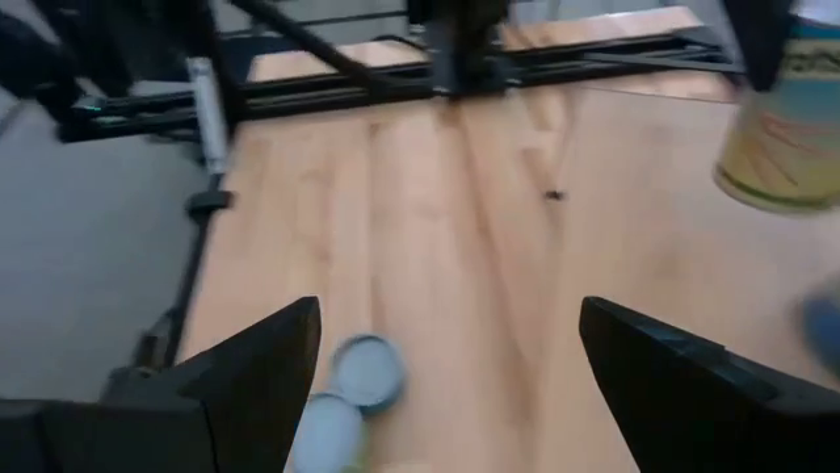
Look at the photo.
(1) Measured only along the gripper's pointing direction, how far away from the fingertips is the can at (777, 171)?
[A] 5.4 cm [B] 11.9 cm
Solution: [B] 11.9 cm
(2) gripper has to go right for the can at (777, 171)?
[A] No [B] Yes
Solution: [B] Yes
